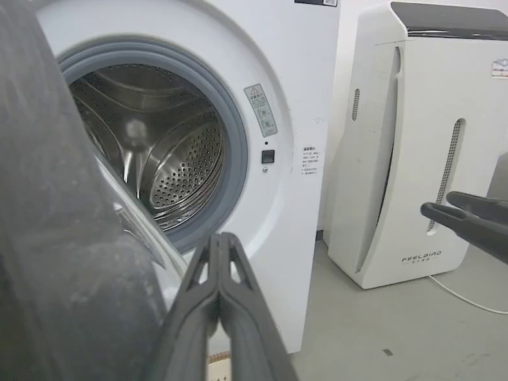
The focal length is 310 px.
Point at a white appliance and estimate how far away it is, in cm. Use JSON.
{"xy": [438, 53], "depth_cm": 62.4}
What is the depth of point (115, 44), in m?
0.394
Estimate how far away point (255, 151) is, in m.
0.499
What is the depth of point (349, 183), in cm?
94.0
